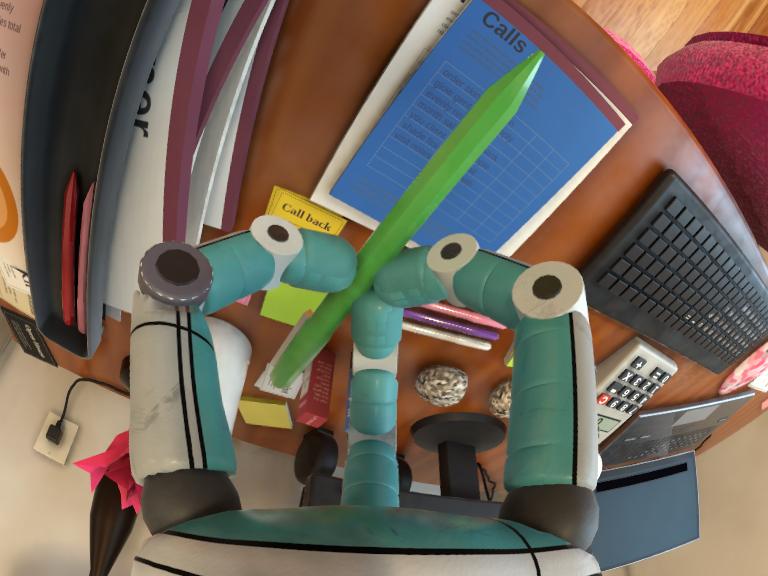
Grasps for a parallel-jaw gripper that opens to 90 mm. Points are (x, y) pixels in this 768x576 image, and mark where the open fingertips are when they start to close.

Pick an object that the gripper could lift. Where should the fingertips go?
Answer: [[405, 379], [475, 372]]

